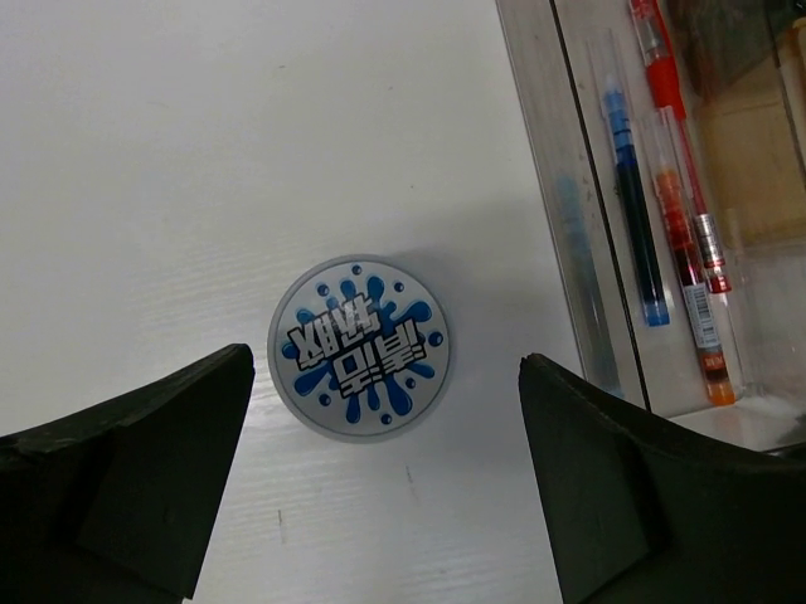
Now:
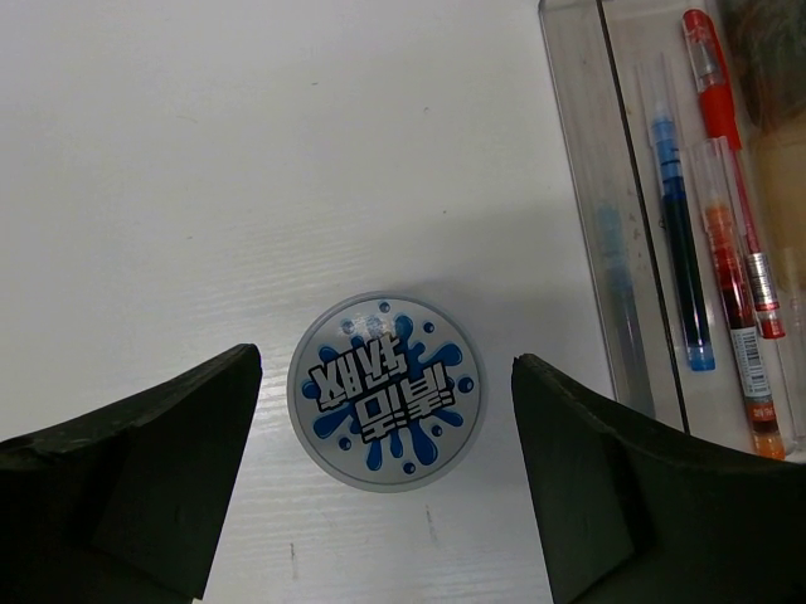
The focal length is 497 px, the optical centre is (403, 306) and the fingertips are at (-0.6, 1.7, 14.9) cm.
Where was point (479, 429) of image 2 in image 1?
[450, 379]
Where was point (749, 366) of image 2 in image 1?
[700, 319]
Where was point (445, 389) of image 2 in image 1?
[416, 344]
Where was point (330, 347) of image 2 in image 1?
[307, 310]
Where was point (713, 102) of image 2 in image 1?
[659, 74]
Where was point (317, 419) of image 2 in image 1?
[298, 378]
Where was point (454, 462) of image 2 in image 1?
[428, 411]
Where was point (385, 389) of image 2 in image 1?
[361, 346]
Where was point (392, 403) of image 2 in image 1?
[367, 359]
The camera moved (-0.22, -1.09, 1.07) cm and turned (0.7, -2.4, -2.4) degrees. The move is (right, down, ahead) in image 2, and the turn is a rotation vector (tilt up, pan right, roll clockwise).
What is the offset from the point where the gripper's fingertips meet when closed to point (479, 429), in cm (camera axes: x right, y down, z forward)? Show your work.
Match in image 1: (450, 379)
Lens distortion: small
Corrected for the turn = (450, 379) rotated by (-0.7, 2.4, 2.4) degrees = (468, 388)
Shift in y = 388 - 429 = -41 px
Pixels from centre = 388 - 306 = 82 px
Depth = (focal length * move down - pixels from centre * move ahead) / shift = (497 * (-1.09) - 82 * 1.07) / (-41) = (-541.73 - 87.74) / (-41) = -629.47 / (-41) = 15.4 cm
Right of the camera = (x - centre x) * depth / focal length = (479 - 403) * 15.4 / 497 = 2.4 cm
Down from the camera = (y - centre y) * depth / focal length = (429 - 306) * 15.4 / 497 = 3.8 cm
Offset = (right, down, depth) - fingertips = (2.4, 3.8, 15.4) - (-0.6, 1.7, 14.9) = (3.0, 2.1, 0.5) cm
If I closed now, would that point be between the fingertips? maybe
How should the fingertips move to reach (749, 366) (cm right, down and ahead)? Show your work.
Match in image 1: (700, 319)
Lens distortion: small
Corrected for the turn = (700, 319) rotated by (-0.7, 2.4, 2.4) degrees = (728, 339)
Shift in y = 339 - 366 = -27 px
Pixels from centre = 339 - 306 = 33 px
Depth = (focal length * move down - pixels from centre * move ahead) / shift = (497 * (-1.09) - 33 * 1.07) / (-27) = (-541.73 - 35.31) / (-27) = -577.04 / (-27) = 21.4 cm
Right of the camera: about 15.2 cm
Down from the camera: about 2.6 cm
Offset = (right, down, depth) - fingertips = (15.2, 2.6, 21.4) - (-0.6, 1.7, 14.9) = (15.8, 0.9, 6.5) cm
If I closed now, would that point be between the fingertips? no
